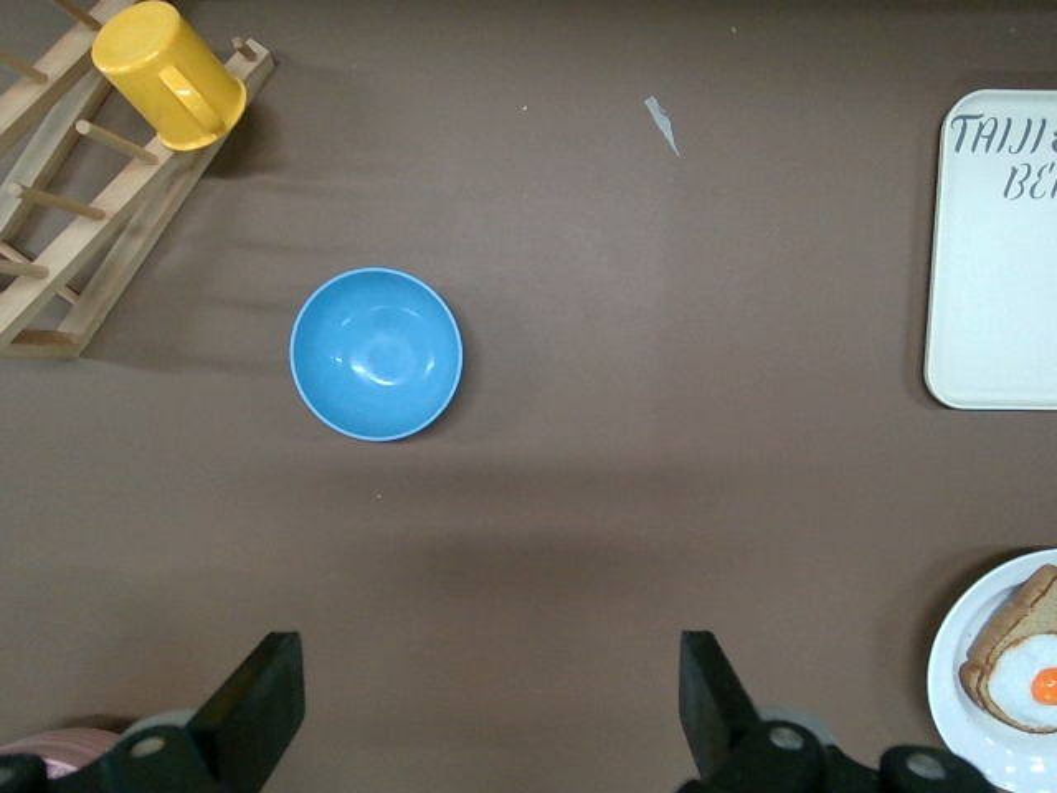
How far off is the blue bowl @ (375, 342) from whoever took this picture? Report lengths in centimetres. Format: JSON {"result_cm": 53.5}
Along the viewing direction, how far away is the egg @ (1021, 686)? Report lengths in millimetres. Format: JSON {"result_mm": 545}
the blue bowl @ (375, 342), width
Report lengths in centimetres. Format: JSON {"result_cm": 13.1}
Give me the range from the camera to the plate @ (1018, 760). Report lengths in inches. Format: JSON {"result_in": 22.2}
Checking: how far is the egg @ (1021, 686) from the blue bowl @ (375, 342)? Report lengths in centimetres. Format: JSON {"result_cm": 62.4}
